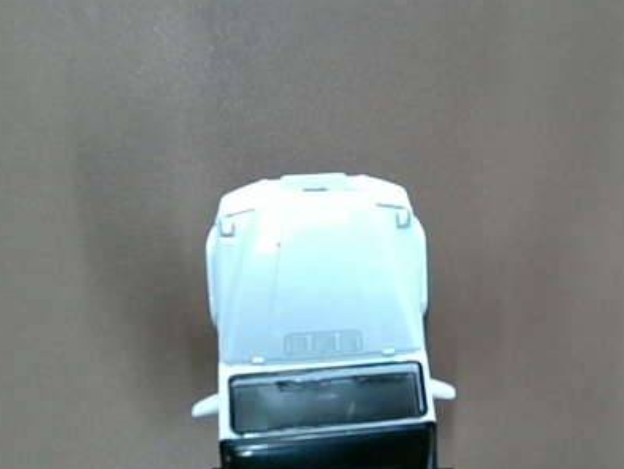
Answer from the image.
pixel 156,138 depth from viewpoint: 16.5 cm
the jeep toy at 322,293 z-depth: 13.1 cm
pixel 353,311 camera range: 13.1 cm
